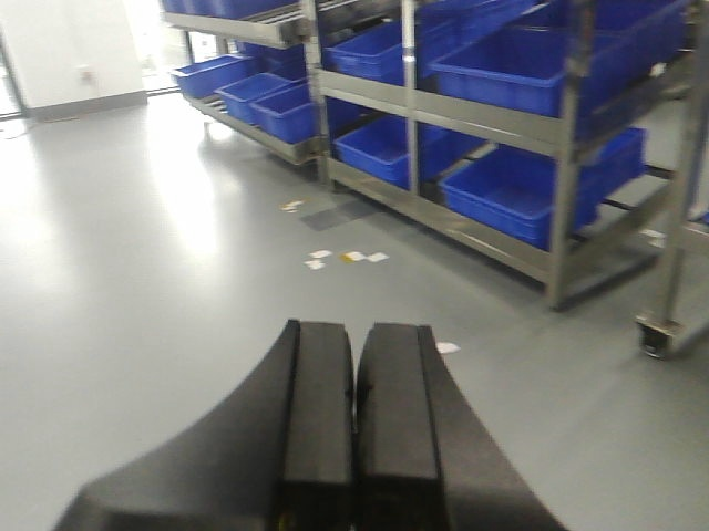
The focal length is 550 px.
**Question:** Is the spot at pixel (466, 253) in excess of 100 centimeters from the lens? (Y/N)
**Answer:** Y.

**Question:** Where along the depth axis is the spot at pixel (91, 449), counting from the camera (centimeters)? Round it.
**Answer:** About 130 centimeters.

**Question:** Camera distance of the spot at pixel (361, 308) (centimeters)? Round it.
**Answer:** About 172 centimeters.

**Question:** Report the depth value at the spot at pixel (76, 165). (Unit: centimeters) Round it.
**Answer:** About 324 centimeters.

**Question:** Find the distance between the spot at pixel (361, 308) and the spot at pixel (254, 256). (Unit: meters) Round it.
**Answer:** About 0.55 meters.

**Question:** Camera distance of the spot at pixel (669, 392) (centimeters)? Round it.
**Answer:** About 133 centimeters.

